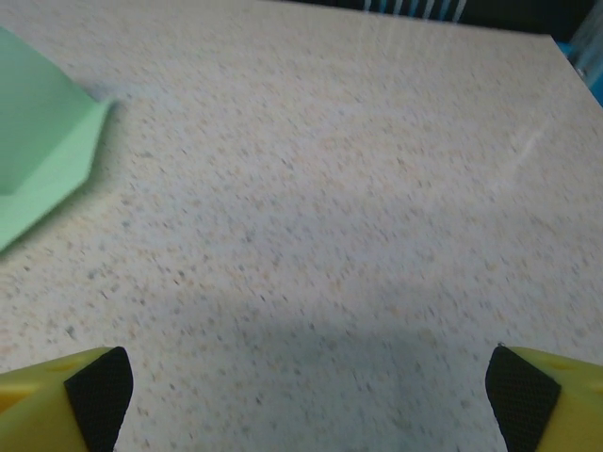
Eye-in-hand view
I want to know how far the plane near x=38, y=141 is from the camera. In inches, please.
That's 9.5 in.

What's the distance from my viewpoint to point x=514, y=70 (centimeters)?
Somewhere near 38.4 cm.

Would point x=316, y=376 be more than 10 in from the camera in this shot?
No

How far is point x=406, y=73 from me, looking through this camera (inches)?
Approximately 14.1 in.

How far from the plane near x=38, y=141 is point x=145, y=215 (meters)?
My estimate is 0.094 m.

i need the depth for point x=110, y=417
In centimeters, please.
I'd say 8.6 cm.

